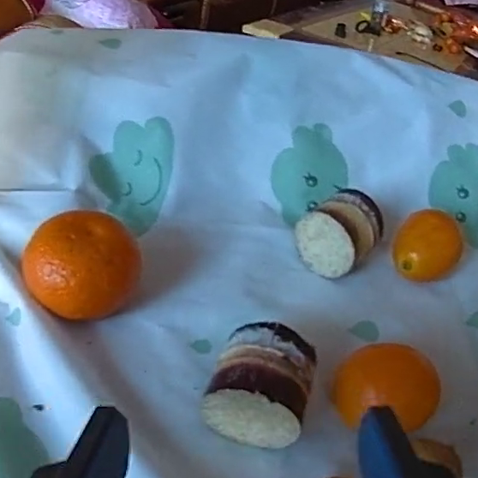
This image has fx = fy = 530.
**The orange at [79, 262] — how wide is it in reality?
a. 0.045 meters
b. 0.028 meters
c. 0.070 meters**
a

